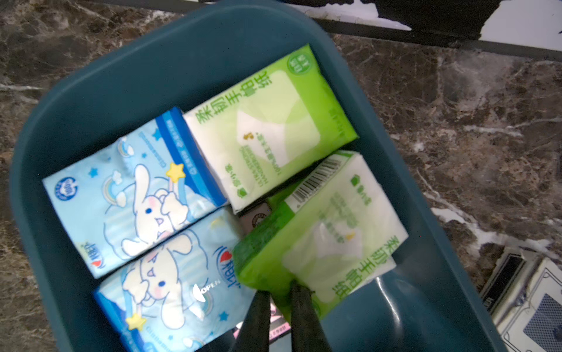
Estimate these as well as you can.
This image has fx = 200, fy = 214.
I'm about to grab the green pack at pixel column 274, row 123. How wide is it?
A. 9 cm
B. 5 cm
B
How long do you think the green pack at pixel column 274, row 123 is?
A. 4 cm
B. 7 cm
B
